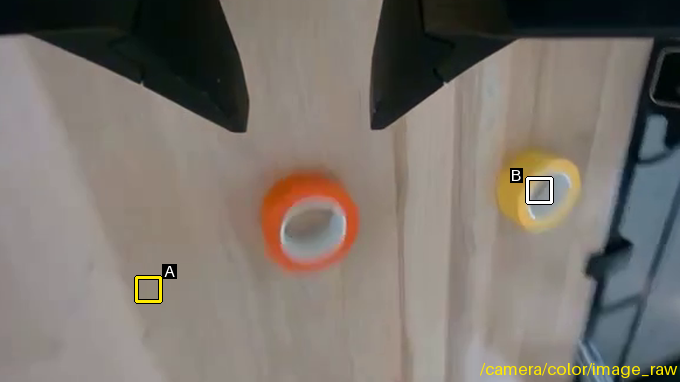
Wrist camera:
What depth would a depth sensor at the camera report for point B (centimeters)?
29.4 centimetres
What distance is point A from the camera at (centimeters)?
24.5 centimetres
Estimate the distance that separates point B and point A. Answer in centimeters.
29.2 centimetres
